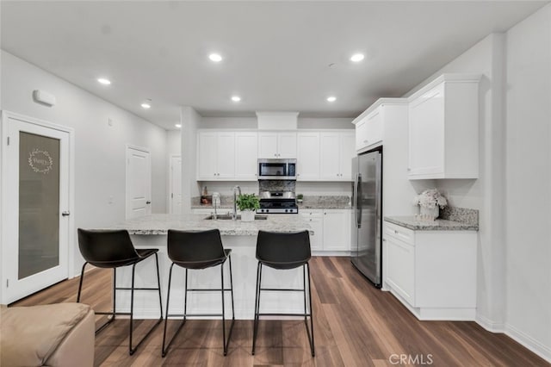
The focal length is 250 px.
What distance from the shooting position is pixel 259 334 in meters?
2.22

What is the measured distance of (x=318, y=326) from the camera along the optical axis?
236cm

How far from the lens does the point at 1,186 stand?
8.52ft

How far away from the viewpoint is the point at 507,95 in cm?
225

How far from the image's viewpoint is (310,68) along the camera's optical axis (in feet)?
9.75

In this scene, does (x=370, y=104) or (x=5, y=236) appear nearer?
(x=5, y=236)

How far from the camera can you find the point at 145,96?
3.92 m

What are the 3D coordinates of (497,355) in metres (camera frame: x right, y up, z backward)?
(1.76, -1.37, -1.96)

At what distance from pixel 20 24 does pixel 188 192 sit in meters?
2.93

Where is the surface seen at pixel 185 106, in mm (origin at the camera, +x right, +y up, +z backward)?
(-1640, 1404, -4500)

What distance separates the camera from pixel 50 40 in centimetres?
241

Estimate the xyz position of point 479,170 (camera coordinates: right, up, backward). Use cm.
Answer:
(200, 13, -243)

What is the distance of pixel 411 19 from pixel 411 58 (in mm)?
751

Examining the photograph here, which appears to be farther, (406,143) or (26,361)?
(406,143)

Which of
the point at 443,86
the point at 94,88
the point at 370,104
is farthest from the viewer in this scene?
the point at 370,104

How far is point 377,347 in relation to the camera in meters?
2.05

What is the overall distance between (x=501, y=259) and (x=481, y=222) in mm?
355

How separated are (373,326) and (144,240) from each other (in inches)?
94.3

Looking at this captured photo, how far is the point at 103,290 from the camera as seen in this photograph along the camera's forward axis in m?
3.07

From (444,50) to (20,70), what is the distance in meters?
4.64

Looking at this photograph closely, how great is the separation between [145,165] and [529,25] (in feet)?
19.6

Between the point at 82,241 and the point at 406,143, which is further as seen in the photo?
the point at 406,143

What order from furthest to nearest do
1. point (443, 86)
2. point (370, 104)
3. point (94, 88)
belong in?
point (370, 104) → point (94, 88) → point (443, 86)
